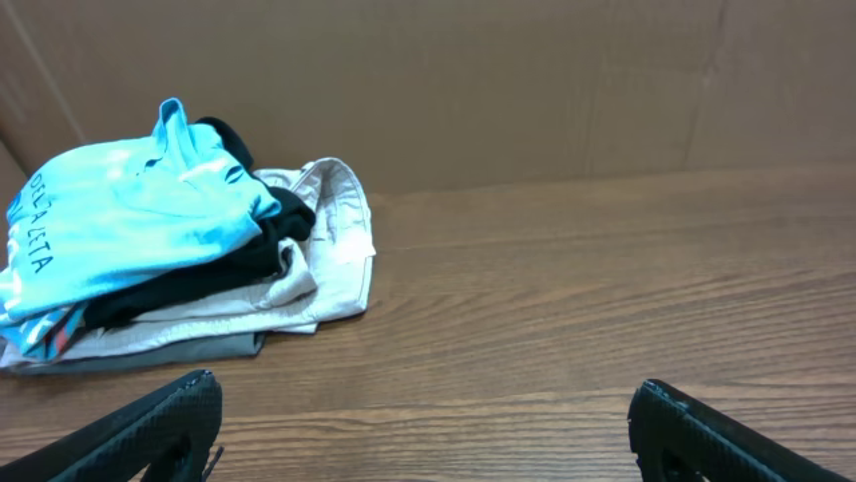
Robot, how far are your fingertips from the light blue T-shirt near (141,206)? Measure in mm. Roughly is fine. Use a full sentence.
The Euclidean distance from the gripper fingertips to the light blue T-shirt is 345 millimetres.
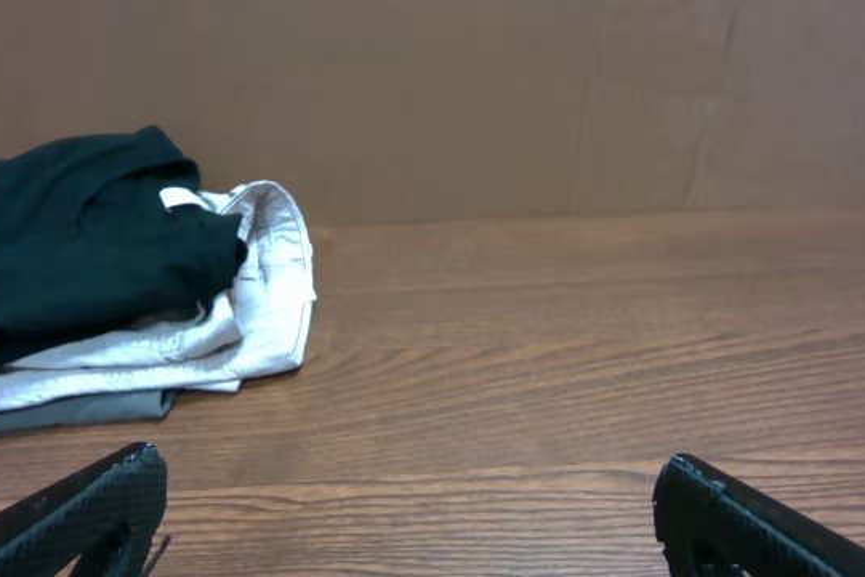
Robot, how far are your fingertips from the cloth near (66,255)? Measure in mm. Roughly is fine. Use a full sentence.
The Euclidean distance from the gripper fingertips to the cloth near (66,255) is 350 millimetres.
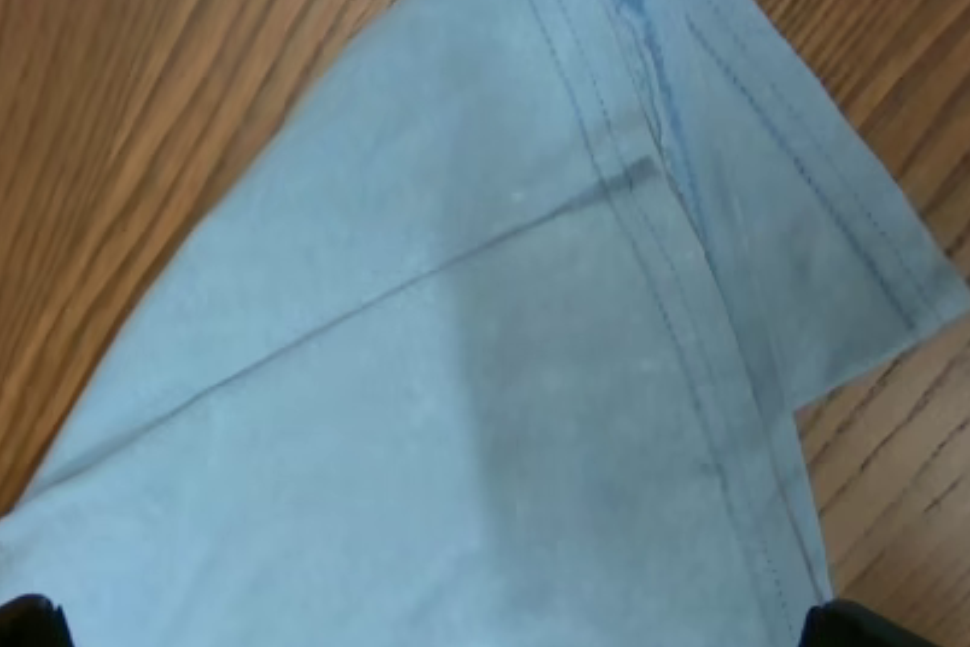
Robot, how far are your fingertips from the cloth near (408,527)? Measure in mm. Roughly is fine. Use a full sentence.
The Euclidean distance from the gripper fingertips to the cloth near (408,527) is 155 millimetres.
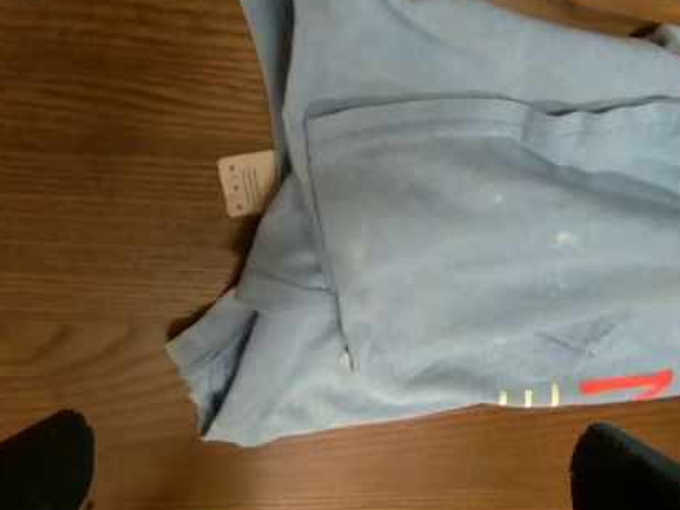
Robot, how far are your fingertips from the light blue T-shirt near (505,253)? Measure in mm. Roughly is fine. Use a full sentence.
The Euclidean distance from the gripper fingertips to the light blue T-shirt is 157 millimetres.
